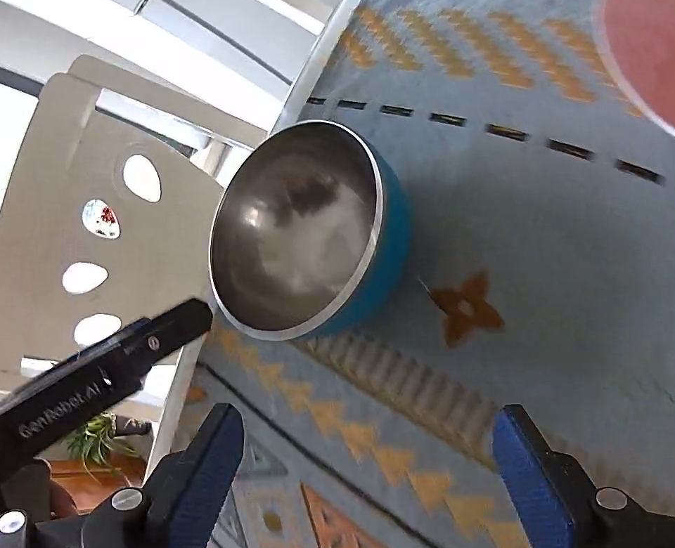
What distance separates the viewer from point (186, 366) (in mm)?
349

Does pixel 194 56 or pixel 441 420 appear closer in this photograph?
pixel 441 420

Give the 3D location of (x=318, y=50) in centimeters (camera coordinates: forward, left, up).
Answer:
(33.4, 1.8, 18.9)

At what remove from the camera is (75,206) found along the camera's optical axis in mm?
383

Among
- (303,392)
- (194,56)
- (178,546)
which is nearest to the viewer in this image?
(178,546)

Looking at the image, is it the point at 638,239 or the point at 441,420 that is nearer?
the point at 638,239

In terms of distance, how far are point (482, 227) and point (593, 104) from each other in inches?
3.85

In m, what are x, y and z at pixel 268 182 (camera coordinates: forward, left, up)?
(0.250, 0.041, 0.054)

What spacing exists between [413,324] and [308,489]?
0.420 feet

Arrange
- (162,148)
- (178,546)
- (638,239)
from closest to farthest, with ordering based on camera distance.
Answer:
1. (178,546)
2. (638,239)
3. (162,148)

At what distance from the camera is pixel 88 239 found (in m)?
0.40

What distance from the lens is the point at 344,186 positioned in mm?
238

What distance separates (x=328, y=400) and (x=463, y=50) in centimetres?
24.4

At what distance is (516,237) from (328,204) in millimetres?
107

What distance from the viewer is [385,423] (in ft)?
0.77

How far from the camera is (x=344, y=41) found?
319 millimetres

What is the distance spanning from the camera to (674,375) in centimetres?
15.1

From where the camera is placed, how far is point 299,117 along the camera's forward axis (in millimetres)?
327

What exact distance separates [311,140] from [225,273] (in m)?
0.09

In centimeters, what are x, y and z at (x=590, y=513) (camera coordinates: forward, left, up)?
(6.2, -4.7, -4.4)

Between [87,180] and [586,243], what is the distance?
16.94 inches

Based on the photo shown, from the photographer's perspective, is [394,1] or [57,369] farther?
[394,1]

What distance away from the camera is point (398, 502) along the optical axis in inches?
8.60
